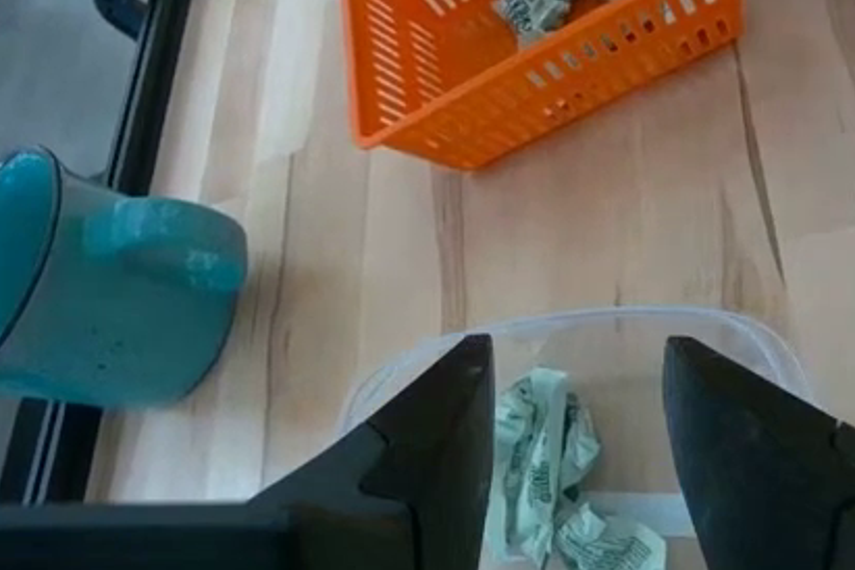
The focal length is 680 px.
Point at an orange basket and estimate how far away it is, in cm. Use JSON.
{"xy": [460, 96], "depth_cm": 23.2}
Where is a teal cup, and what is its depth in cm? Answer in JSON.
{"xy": [82, 281], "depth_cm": 27.1}
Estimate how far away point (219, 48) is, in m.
0.44
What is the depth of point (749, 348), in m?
0.21
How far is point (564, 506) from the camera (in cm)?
20.6
